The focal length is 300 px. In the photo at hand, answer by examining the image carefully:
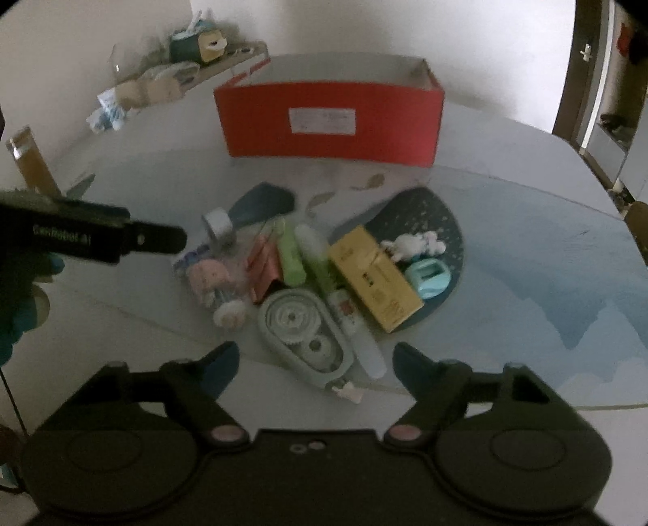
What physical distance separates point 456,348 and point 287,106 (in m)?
0.303

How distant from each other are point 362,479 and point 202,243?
269 mm

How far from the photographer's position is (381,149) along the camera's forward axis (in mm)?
332

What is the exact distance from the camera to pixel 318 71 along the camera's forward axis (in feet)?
1.422

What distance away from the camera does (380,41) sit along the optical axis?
878 mm

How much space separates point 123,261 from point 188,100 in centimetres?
58.8

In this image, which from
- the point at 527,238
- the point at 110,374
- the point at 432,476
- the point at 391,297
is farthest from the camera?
the point at 527,238

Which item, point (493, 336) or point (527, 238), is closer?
point (493, 336)

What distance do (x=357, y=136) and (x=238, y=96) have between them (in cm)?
15.0

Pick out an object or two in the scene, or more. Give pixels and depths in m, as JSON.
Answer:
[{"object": "pink clip", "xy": [265, 263], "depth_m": 0.224}, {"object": "teal sharpener", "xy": [429, 277], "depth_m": 0.212}, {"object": "yellow box", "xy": [375, 275], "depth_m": 0.190}, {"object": "silver cap", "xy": [219, 227], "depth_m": 0.245}, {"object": "white figurine", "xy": [413, 243], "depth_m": 0.234}, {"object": "open red box", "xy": [330, 121], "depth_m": 0.315}]

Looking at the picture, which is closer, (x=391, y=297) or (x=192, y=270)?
(x=391, y=297)

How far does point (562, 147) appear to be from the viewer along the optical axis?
1.293 feet

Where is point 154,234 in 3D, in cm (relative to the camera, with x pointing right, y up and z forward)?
(-9.7, 2.5, 15.8)

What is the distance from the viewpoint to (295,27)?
0.904m

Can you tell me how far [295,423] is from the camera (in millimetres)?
172

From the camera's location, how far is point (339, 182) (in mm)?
326

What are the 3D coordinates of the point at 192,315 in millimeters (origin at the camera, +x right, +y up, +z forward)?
(-102, -32, 229)

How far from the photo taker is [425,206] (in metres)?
0.291
